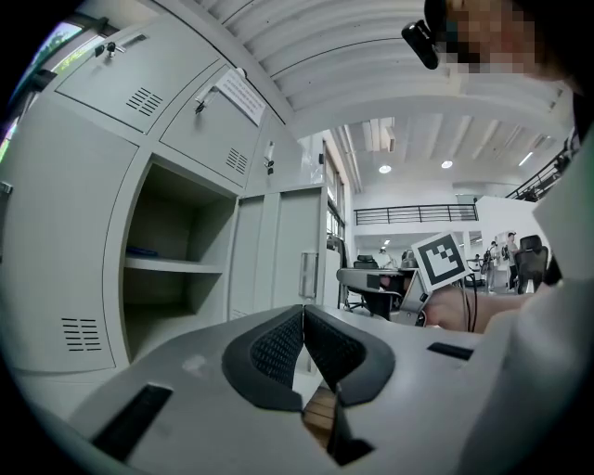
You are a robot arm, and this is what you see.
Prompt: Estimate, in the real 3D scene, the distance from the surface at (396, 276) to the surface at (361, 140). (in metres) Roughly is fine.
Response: 5.46 m.

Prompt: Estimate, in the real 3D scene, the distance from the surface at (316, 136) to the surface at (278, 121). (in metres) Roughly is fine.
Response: 2.23 m.

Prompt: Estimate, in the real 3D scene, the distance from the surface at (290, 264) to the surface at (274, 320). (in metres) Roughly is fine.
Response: 0.22 m.

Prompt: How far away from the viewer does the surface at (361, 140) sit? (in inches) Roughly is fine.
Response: 158 in.

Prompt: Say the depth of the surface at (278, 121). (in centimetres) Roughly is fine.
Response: 54 cm.

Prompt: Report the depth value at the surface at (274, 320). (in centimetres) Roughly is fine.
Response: 8 cm.

